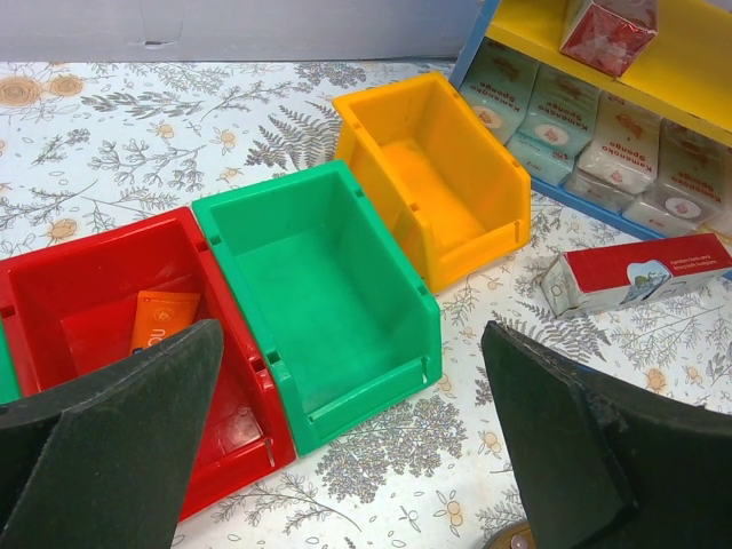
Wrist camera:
1. What's the approach-axis offset to the yellow bin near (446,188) from the fingertips? [m]
~0.283 meters.
2. What's the horizontal offset of the orange packet from the tool tip in this view? [m]
0.142 meters to the left.
3. You're trying to reach the yellow bin. Move left or right?
Right.
4. How far does the arm still need to advance before the fingertips are even with the orange packet? [m]
~0.110 meters.
